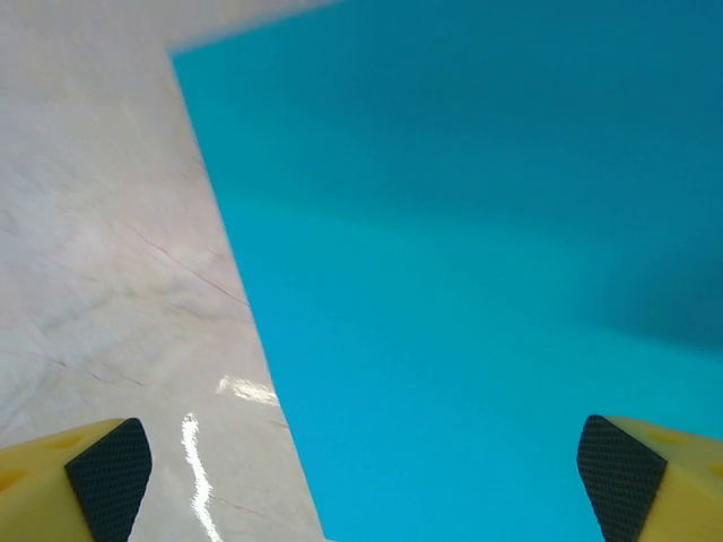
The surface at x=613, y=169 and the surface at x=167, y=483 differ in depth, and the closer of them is the surface at x=613, y=169.
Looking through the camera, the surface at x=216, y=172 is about 134 mm away.
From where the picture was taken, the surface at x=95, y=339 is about 196 mm away.
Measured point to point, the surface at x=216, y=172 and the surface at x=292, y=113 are 33 mm apart.
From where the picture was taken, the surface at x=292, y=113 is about 117 mm away.
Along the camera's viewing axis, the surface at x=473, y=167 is 105 mm out.
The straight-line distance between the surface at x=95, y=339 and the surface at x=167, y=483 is 87 mm.
